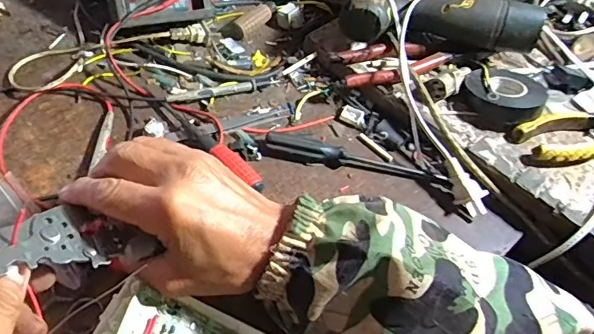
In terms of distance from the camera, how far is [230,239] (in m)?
0.29

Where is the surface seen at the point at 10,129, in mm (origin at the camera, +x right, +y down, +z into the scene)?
(-257, -34, 404)

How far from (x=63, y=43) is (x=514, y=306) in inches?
18.79

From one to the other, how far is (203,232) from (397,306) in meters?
0.12

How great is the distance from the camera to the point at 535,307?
0.34m

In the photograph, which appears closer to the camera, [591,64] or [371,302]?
[371,302]

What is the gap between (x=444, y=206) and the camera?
0.46 meters

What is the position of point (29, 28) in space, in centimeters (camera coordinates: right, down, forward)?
(-29.8, -15.3, 49.4)

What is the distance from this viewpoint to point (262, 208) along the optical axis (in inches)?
12.51

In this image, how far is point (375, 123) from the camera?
49.4 centimetres

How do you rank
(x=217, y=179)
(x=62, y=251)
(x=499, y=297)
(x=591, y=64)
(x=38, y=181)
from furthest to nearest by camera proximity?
(x=591, y=64) > (x=38, y=181) > (x=499, y=297) > (x=217, y=179) > (x=62, y=251)

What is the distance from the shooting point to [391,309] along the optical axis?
299 mm

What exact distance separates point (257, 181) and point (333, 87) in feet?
0.55

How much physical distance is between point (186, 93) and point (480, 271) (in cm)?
29.8

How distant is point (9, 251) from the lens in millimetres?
249

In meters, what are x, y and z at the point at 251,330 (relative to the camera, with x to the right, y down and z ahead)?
(-0.032, 0.112, 0.338)

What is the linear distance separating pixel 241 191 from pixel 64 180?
17.5 cm

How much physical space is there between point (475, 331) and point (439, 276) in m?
0.04

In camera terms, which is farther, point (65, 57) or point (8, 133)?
point (65, 57)

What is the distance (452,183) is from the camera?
45.4 centimetres

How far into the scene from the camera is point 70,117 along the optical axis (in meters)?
0.43

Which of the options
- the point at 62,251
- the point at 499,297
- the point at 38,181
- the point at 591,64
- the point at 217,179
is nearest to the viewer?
the point at 62,251

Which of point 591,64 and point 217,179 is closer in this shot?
point 217,179
